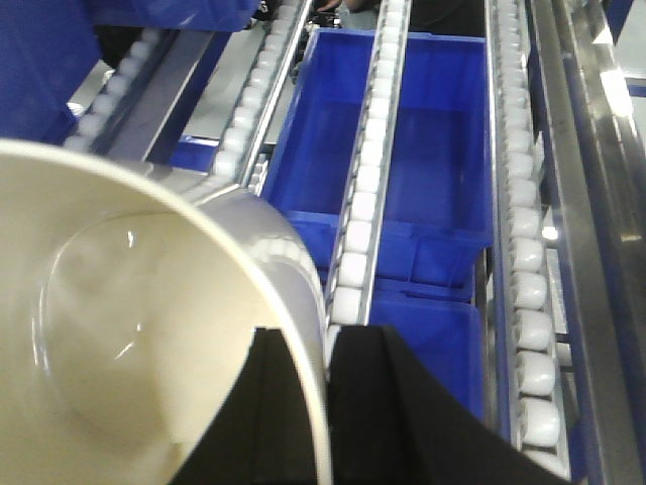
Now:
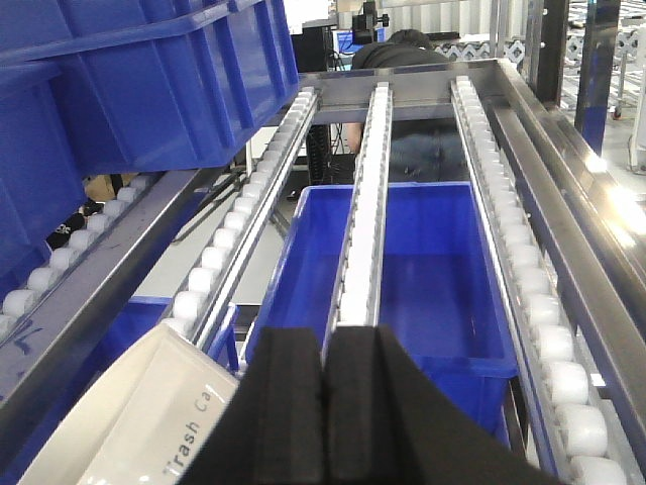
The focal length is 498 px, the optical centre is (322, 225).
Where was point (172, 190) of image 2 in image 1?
[188, 54]
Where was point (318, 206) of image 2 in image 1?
[327, 51]
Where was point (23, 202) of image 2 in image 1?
[44, 64]
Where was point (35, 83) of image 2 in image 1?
out of view
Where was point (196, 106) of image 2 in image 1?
out of view
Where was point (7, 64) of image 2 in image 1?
out of view
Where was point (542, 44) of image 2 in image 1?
out of view
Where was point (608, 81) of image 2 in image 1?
out of view
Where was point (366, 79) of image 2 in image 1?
out of view
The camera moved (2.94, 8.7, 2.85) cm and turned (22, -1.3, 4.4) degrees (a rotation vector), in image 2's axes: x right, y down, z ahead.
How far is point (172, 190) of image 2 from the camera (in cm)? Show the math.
Same point in image 1: (188, 54)
Lens distortion: small
Corrected for the turn = (188, 54) rotated by (-22, 1.3, -4.4) degrees = (202, 261)
Parallax in y = 261 − 190 = 71 px
Pixels from centre = 261 − 225 = 36 px
Depth = (focal length × move down − pixels from centre × move ahead) ÷ parallax = (498 × 8.7 − 36 × 2.85) ÷ 71 = (4332.6 − 102.6) ÷ 71 = 4230 ÷ 71 = 59.6 cm
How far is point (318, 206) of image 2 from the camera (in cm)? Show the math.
Same point in image 1: (327, 51)
Lens distortion: small
Corrected for the turn = (327, 51) rotated by (-22, 1.3, -4.4) degrees = (332, 248)
Parallax in y = 248 − 206 = 42 px
Pixels from centre = 248 − 225 = 23 px
Depth = (focal length × move down − pixels from centre × move ahead) ÷ parallax = (498 × 8.7 − 23 × 2.85) ÷ 42 = (4332.6 − 65.55) ÷ 42 = 4267.05 ÷ 42 = 101.6 cm
